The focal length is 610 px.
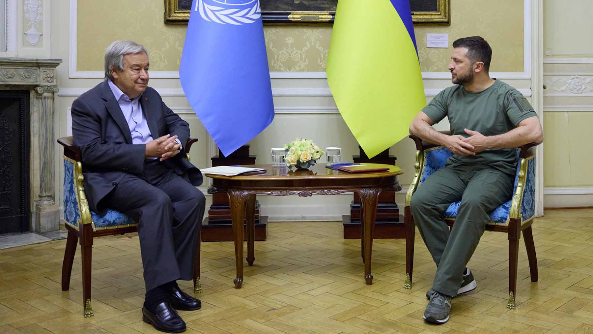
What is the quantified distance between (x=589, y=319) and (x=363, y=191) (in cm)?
109

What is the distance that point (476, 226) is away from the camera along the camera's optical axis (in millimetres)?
2549

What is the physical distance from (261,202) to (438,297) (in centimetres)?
236

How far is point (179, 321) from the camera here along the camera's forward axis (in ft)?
7.70

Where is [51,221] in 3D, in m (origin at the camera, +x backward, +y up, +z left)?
(-4.31, -0.38, 1.73)

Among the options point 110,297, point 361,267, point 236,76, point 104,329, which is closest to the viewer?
point 104,329

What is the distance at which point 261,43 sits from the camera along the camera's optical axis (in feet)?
13.3

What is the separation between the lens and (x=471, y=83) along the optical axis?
9.30 feet

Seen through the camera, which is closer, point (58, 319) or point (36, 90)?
point (58, 319)

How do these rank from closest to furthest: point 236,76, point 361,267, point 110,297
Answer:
1. point 110,297
2. point 361,267
3. point 236,76

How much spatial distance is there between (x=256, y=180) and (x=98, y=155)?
0.70 meters

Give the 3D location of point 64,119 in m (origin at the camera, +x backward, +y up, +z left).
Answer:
(-4.50, 0.35, 1.71)

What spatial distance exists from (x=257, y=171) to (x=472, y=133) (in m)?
1.03

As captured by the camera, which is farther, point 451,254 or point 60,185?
point 60,185

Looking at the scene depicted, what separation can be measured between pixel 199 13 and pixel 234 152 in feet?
3.10

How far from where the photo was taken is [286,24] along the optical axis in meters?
4.54

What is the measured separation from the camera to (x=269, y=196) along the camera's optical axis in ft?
15.3

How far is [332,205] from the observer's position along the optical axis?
185 inches

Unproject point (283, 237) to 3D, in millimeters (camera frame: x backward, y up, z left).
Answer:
(-4082, -472, 85)

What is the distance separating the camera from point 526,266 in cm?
323

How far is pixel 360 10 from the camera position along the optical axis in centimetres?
399

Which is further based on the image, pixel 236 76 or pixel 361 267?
pixel 236 76

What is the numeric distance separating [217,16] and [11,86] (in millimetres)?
1490
